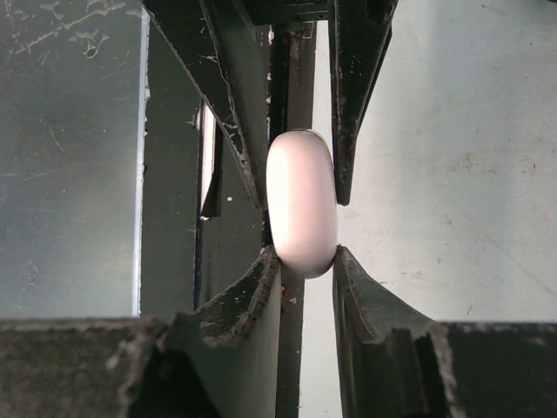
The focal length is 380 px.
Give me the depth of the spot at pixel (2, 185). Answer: Around 42.2 centimetres.
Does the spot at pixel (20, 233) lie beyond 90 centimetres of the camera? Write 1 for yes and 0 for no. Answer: 0
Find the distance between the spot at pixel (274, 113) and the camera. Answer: Its depth is about 28.9 centimetres.
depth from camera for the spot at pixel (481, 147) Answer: 22.5 centimetres from the camera.
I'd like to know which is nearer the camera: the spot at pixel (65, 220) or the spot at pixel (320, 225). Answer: The spot at pixel (320, 225) is the nearer one.
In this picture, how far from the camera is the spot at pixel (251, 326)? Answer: The depth is 7.8 centimetres.
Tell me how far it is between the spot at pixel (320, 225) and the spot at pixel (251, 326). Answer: Close to 5.2 centimetres.
